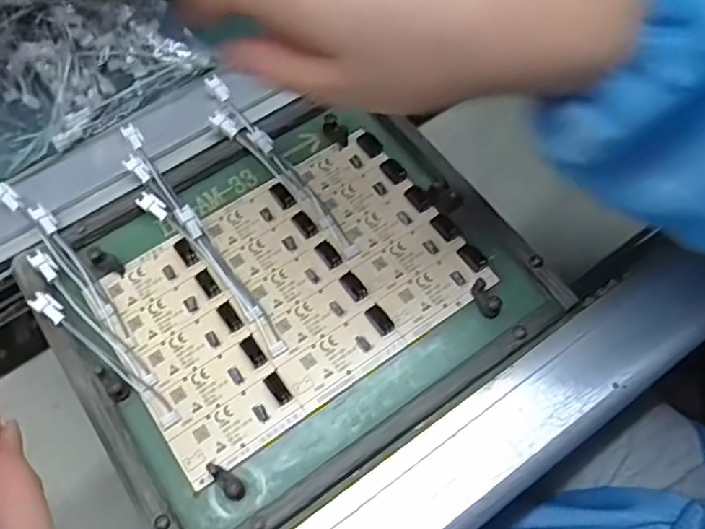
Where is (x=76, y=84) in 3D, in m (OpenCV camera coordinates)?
(-0.173, -0.112, 0.360)

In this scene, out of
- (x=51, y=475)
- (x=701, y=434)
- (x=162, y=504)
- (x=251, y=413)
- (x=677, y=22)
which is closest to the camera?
(x=677, y=22)

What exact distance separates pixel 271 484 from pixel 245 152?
0.193m

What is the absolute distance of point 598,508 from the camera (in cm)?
46.1

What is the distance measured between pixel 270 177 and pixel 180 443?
6.34 inches

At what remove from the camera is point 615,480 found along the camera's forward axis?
473 mm

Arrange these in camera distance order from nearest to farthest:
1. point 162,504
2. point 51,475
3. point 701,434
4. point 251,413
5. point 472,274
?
point 162,504
point 251,413
point 472,274
point 51,475
point 701,434

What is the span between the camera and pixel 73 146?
0.356 m

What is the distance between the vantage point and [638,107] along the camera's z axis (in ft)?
0.647

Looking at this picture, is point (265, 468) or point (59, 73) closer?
point (265, 468)

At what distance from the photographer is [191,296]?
0.315m

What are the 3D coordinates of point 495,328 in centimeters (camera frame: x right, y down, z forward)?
(7.5, 3.4, 31.0)

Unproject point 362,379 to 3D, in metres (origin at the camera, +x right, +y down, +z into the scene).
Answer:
(0.005, 0.060, 0.299)

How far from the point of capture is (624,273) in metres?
0.336

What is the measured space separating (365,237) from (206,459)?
0.149 metres

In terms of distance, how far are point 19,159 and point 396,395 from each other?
9.79 inches

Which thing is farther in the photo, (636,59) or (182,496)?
(182,496)

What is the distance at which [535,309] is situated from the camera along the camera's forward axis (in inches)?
12.37

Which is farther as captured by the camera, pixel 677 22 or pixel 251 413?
pixel 251 413

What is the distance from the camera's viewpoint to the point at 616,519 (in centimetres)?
45.1

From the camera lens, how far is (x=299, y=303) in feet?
1.038

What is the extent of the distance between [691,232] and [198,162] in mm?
259

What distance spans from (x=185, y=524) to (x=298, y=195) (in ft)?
0.607
